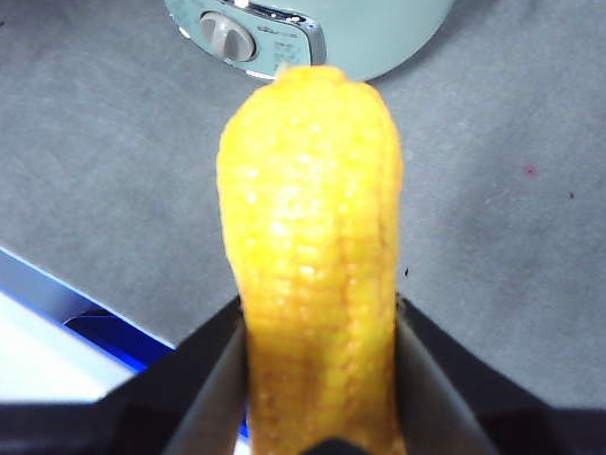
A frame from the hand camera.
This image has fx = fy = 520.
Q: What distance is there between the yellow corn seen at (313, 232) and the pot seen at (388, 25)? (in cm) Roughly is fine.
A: ~29 centimetres.
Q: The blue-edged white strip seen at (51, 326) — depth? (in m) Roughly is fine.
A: ~0.39 metres.
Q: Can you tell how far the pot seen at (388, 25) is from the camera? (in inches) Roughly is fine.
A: ~13 inches.
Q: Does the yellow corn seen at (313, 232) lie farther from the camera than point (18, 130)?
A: No.
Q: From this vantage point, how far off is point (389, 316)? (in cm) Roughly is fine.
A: ~11 centimetres.
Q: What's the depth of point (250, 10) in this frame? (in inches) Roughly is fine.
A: ~13 inches.
